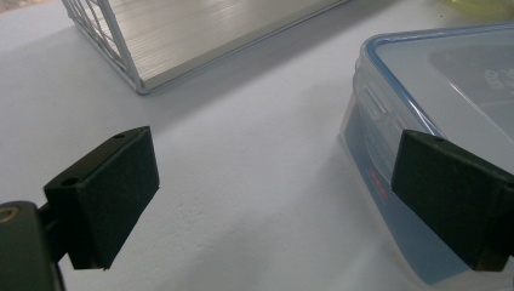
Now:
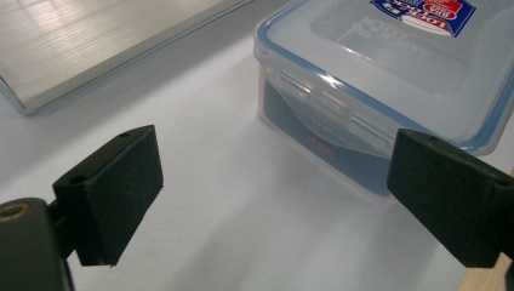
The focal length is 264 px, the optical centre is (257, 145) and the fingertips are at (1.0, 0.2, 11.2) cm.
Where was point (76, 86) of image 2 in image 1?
[185, 72]
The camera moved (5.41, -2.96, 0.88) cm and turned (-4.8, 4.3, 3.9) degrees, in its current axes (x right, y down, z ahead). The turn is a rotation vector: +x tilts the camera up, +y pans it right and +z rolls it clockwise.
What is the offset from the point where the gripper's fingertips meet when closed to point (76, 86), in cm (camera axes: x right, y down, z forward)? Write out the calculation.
Match in image 1: (185, 72)
Lens distortion: small
With the camera's turn undone = (185, 72) rotated by (4.8, -4.3, -3.9) degrees = (155, 52)
Shift in x = 155 - 76 = 79 px
Pixels from centre = 155 - 257 = -102 px
Depth = (focal length * move right - pixels from centre * move ahead) / shift = (264 * 5.41 - (-102) * 0.88) / 79 = (1428.24 - (-89.76)) / 79 = 1518 / 79 = 19.2 cm
Right of the camera = (x - centre x) * depth / focal length = (76 - 257) * 19.2 / 264 = -13.2 cm
Down from the camera = (y - centre y) * depth / focal length = (86 - 145) * 19.2 / 264 = -4.3 cm
Offset = (right, down, depth) - fingertips = (-13.2, -4.3, 19.2) - (1.0, 0.2, 11.2) = (-14.2, -4.5, 8.0) cm
Would closing now pinch that exact spot? no
